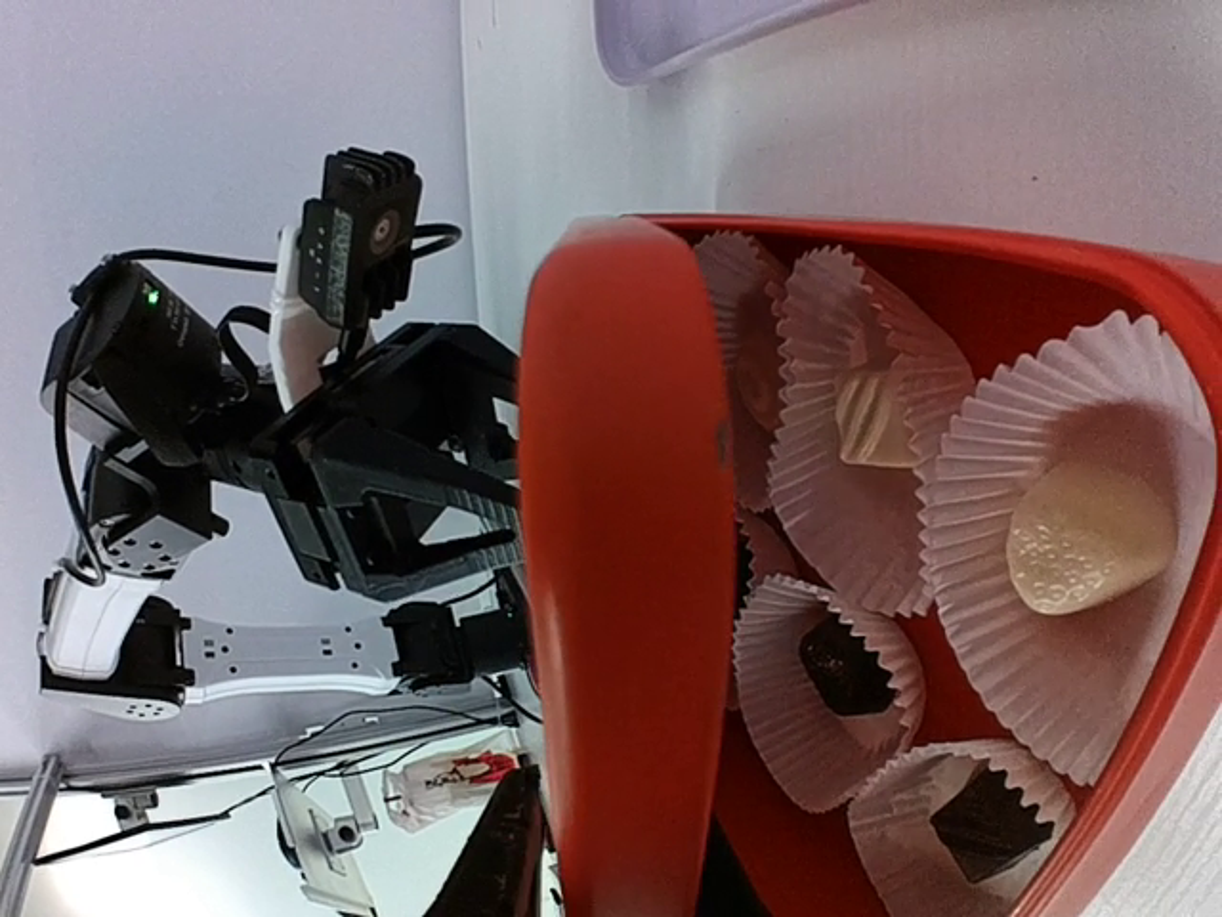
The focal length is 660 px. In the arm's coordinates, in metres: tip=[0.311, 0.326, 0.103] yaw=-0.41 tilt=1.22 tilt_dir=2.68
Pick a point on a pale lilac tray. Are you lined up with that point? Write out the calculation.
Pale lilac tray: pixel (652, 39)
Spot straight below the gripper: (958, 649)
Offset right in the image ≈ -0.191 m
Offset up in the image ≈ 0.149 m
Image right, in the arm's axes = (cos(yaw), sin(yaw)) = (cos(-0.41), sin(-0.41)) = (0.917, -0.399)
Image up, in the arm's axes = (-sin(yaw), cos(yaw)) = (0.399, 0.917)
Move = offset right × image right + offset up × image up = -0.191 × (0.917, -0.399) + 0.149 × (0.399, 0.917) = (-0.116, 0.213) m
Goal = tip + move = (0.311, 0.326) + (-0.116, 0.213) = (0.195, 0.539) m
Distance to move = √((-0.116)² + 0.213²) = 0.243 m
Lined up (within 0.02 m)? 0.243 ≥ 0.02, so no
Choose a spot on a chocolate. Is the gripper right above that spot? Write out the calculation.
Chocolate: pixel (986, 826)
Spot straight below the gripper: (958, 649)
Offset right in the image ≈ 0.022 m
Offset up in the image ≈ -0.048 m
Image right, in the arm's axes = (cos(yaw), sin(yaw)) = (cos(-0.41), sin(-0.41)) = (0.917, -0.399)
Image up, in the arm's axes = (-sin(yaw), cos(yaw)) = (0.399, 0.917)
Move = offset right × image right + offset up × image up = 0.022 × (0.917, -0.399) + (-0.048) × (0.399, 0.917) = (0.001, -0.053) m
Goal = tip + move = (0.311, 0.326) + (0.001, -0.053) = (0.312, 0.273) m
Distance to move = √(0.001² + (-0.053)²) = 0.053 m
Lined up (within 0.02 m)? 0.053 ≥ 0.02, so no
